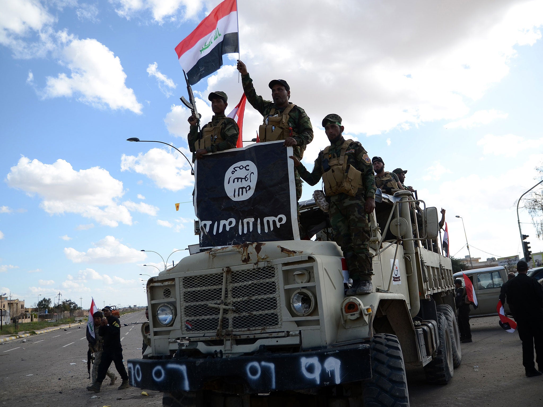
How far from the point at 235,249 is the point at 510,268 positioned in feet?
166

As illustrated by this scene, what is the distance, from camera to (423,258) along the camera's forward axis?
21.0 ft

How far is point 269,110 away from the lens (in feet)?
17.6

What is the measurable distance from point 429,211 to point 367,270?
161cm

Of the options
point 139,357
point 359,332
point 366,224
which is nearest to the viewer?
point 359,332

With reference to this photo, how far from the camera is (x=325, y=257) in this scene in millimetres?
3711

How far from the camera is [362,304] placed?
359 cm

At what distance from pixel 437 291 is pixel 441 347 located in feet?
3.16

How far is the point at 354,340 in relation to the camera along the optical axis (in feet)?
11.1

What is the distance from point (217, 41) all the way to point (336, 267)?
4.08 meters

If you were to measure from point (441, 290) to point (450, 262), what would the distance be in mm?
3053

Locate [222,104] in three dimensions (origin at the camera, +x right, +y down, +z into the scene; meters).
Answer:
(-0.61, -1.24, 5.71)

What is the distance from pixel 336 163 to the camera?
452 centimetres

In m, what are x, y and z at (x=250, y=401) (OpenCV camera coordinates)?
(-0.19, 1.76, 4.05)

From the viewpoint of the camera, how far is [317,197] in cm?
473

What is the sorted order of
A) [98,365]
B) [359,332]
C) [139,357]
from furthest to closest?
[139,357] > [98,365] > [359,332]

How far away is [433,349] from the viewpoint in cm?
573

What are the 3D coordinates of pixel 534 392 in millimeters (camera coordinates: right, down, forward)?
(3406, 2448, 5879)

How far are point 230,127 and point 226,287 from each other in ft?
7.42

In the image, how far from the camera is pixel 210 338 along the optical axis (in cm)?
381

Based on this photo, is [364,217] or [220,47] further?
[220,47]

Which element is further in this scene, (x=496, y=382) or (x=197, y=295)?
(x=496, y=382)

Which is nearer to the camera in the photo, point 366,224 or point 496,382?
point 366,224
